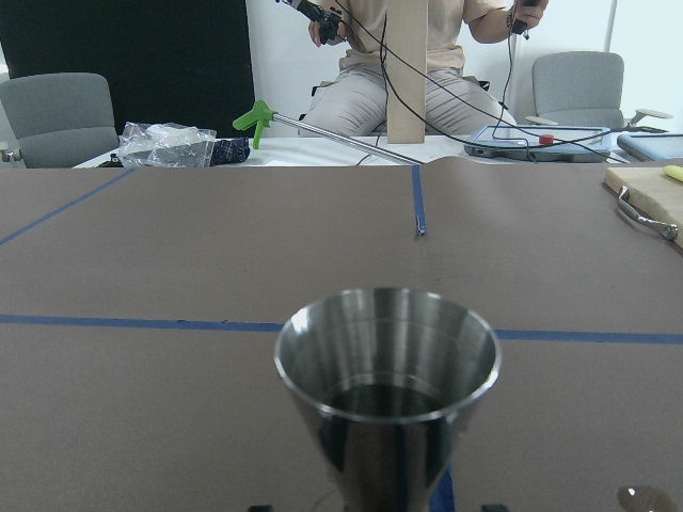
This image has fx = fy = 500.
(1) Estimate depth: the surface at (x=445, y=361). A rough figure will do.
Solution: 0.12 m
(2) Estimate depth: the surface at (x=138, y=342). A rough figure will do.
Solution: 0.32 m
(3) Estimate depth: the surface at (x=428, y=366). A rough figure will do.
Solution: 0.13 m
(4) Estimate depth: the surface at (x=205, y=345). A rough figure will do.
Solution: 0.31 m
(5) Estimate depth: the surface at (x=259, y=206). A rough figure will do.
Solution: 0.55 m
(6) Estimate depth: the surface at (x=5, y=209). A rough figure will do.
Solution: 0.58 m
